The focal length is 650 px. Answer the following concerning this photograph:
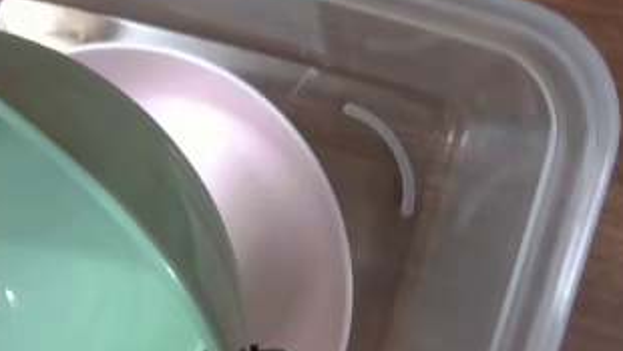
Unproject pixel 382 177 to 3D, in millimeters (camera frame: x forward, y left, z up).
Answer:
(208, -22, 0)

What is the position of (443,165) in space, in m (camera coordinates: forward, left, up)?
(0.206, -0.040, 0.003)

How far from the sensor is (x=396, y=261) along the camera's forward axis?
0.209 m

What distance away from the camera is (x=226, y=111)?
196mm

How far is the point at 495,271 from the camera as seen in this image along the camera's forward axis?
206 mm

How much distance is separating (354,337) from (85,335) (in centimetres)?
10.4

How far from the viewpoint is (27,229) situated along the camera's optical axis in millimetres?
124

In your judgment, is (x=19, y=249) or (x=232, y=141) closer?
(x=19, y=249)

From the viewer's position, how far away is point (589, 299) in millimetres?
204

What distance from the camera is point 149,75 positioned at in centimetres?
19.7

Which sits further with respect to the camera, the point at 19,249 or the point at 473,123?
the point at 473,123

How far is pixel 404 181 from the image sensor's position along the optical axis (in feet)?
0.679

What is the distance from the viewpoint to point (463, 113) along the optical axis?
20.4 centimetres

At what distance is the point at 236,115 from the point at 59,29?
0.074 meters

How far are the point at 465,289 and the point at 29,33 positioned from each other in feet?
0.551

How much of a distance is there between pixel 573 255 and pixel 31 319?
0.502 ft

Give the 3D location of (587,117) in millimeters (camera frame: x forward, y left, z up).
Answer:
(200, -82, 18)

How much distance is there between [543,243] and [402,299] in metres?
0.046

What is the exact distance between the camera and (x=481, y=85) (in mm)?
202

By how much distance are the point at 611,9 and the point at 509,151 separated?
0.051 meters
